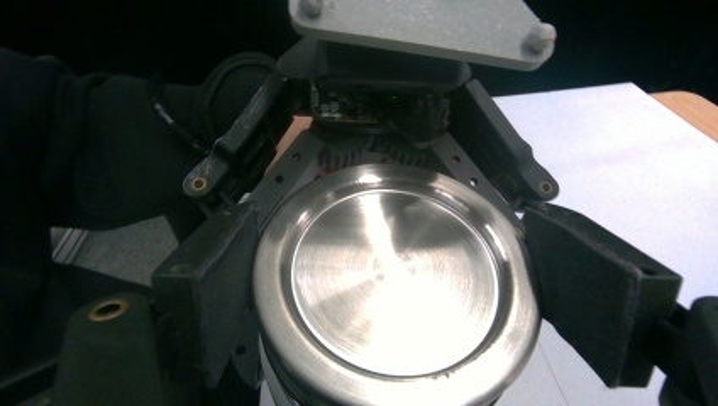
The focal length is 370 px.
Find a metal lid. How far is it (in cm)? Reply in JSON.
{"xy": [395, 293], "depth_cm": 8.1}
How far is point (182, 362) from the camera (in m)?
0.066
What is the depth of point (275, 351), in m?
0.072
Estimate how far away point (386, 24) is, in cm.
8.5
